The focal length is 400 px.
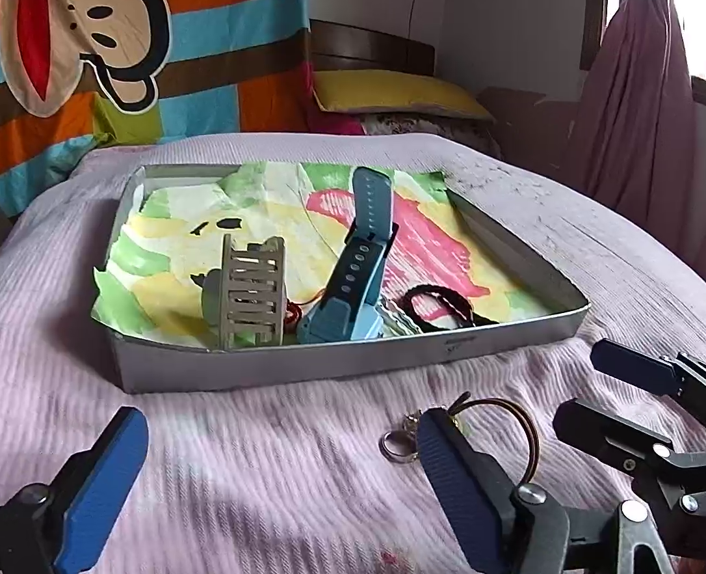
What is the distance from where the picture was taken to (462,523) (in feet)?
0.261

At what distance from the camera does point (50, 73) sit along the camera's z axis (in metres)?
0.852

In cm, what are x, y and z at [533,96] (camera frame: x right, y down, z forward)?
(71.0, -71.2, 128.8)

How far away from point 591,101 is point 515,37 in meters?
0.522

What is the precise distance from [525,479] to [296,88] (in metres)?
1.415

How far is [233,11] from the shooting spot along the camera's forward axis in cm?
123.1

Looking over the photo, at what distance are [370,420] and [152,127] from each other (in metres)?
1.337

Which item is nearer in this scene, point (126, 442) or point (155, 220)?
point (126, 442)

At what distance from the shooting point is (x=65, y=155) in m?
0.928

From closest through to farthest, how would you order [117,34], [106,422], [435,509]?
[106,422]
[435,509]
[117,34]

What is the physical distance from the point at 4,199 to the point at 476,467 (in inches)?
57.07

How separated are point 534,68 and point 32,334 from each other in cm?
165.3

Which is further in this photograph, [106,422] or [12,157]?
[12,157]

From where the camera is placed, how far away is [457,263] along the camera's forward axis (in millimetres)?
371

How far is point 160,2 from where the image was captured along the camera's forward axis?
1103 mm

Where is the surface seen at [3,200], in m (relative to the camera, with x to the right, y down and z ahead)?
(-1.110, -0.309, 0.909)

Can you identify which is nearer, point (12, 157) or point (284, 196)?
point (284, 196)

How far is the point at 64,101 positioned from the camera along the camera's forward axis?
88.5 centimetres

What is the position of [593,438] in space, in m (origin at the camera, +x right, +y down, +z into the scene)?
(0.096, 0.055, 0.127)

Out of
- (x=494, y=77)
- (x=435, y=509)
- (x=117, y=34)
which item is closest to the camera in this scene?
(x=435, y=509)

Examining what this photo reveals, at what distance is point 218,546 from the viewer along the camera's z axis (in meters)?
0.112

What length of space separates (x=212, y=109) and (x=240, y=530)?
1.458m

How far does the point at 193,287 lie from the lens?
9.54 inches
